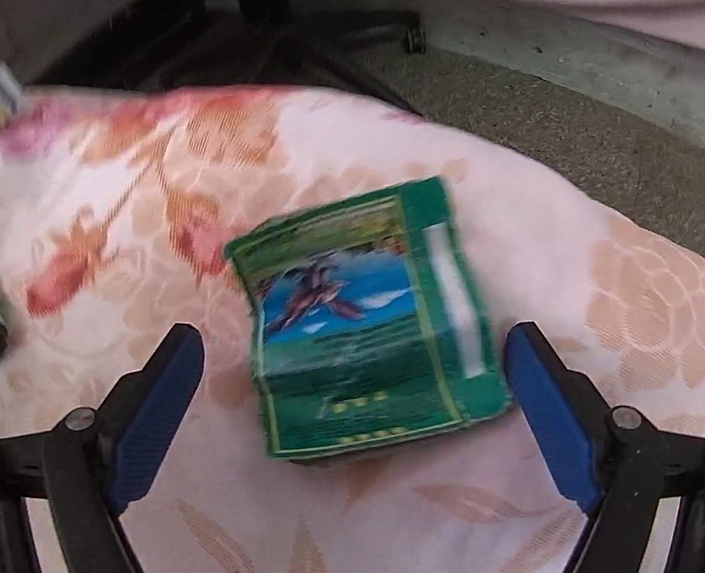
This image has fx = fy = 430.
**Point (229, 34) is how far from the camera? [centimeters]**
About 99.9 cm.

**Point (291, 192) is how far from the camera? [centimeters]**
About 13.8 cm.

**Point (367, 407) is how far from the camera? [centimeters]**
About 10.5 cm.

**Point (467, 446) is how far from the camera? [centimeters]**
About 10.3 cm.

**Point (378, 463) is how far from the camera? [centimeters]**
About 10.4 cm.

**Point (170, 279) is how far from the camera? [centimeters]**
About 12.9 cm.

